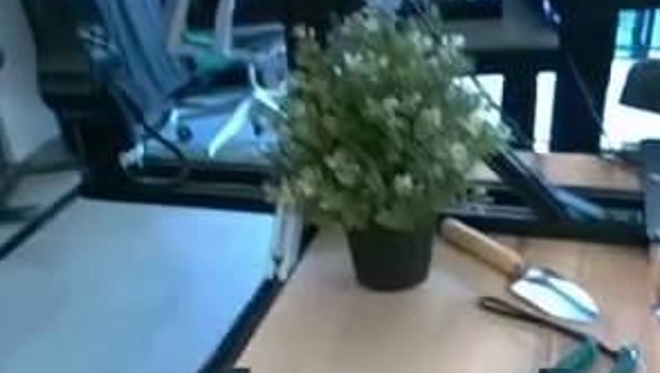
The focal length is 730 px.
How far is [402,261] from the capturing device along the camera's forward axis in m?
0.595

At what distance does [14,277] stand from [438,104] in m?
2.092

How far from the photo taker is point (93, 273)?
2.257 m

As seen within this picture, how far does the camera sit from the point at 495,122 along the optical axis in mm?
541

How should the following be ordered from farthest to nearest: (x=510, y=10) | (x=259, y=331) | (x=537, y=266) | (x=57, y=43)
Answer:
(x=510, y=10) → (x=57, y=43) → (x=537, y=266) → (x=259, y=331)

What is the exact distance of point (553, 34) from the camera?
100.8 centimetres

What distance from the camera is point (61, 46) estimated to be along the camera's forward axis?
2.398 ft

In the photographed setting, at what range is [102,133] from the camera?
30.70 inches

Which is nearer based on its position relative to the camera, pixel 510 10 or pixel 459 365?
pixel 459 365

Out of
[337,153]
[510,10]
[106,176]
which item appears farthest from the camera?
[510,10]

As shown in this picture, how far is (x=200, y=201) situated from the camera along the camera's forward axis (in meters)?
0.778

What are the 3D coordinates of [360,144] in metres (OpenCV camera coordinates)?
(0.021, -0.028, 0.512)

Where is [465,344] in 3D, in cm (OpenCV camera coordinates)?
(10.3, 12.0, 54.2)

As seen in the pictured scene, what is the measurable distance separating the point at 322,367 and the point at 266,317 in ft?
0.267

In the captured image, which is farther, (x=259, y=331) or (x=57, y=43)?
(x=57, y=43)

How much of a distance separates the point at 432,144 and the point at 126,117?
39.9cm

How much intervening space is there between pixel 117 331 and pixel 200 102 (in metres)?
1.623

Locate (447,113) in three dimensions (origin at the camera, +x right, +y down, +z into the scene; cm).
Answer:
(8.2, -4.9, 51.1)

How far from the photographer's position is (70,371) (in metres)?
1.828

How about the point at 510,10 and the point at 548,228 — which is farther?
the point at 510,10

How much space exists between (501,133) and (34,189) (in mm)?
2644

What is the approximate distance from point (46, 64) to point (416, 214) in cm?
43.2

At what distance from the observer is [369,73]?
0.502m
